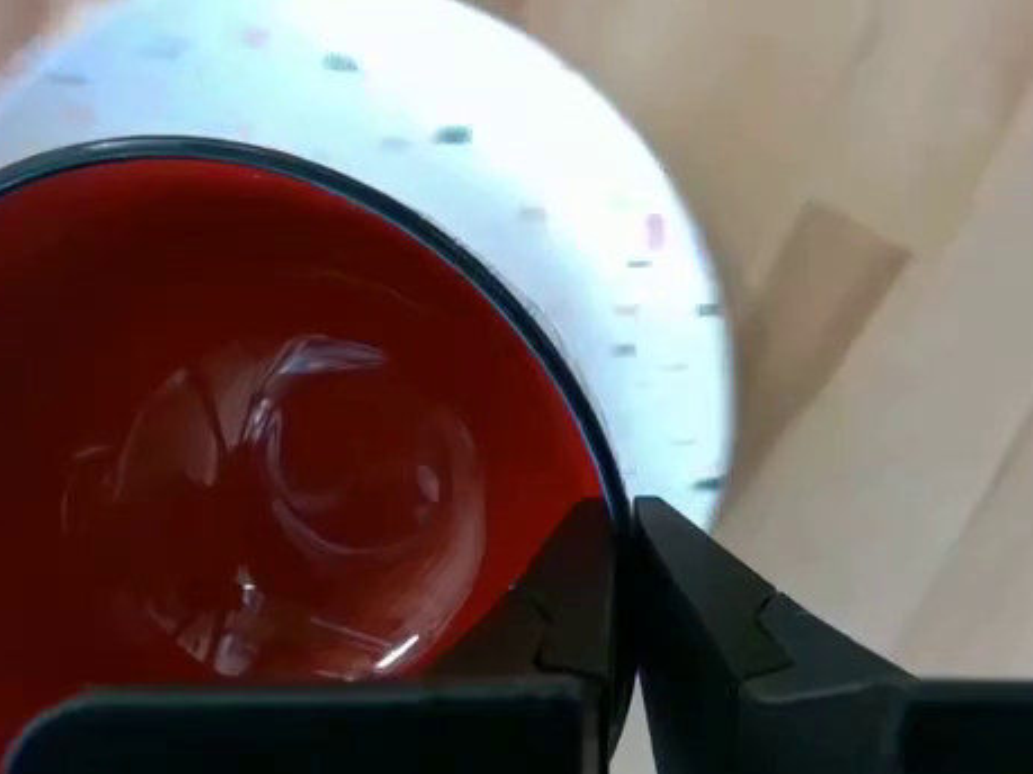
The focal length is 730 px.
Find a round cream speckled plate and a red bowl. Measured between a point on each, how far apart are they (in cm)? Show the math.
Round cream speckled plate: pixel (394, 88), depth: about 17.1 cm
Red bowl: pixel (226, 448), depth: about 14.1 cm
Offset across the image: about 8.7 cm
Depth offset = 17.1 - 14.1 = 3.0 cm
Distance = sqrt(offset across the image^2 + depth offset^2) = sqrt(8.7^2 + 3.0^2) = 9.2 cm
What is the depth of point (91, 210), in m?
0.11
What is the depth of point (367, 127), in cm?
17.3
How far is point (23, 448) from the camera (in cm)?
12.4
